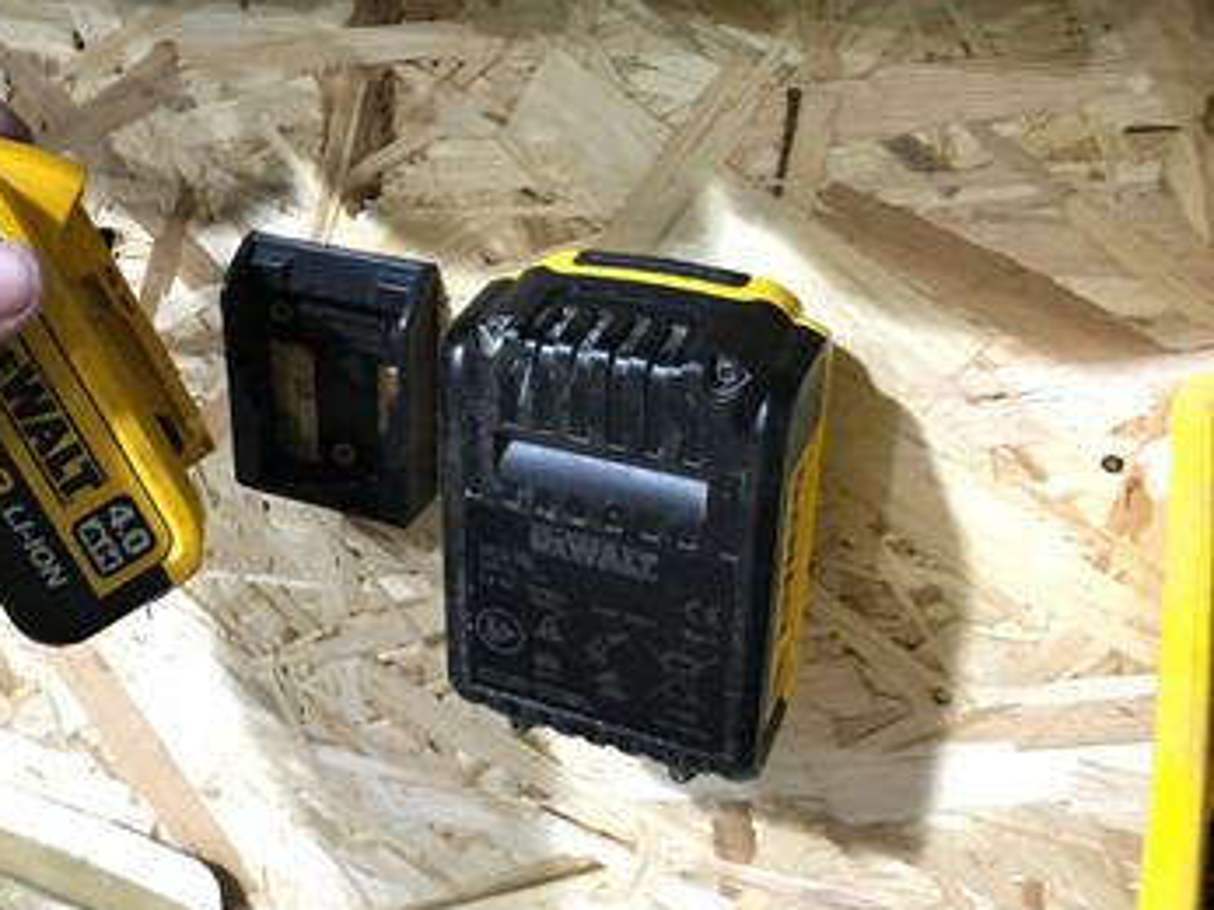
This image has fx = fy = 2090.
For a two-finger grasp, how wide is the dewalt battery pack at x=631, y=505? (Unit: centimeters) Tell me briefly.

About 8.4cm, judging by the image.

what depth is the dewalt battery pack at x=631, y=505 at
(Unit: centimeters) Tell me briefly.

About 46.8cm from the camera.

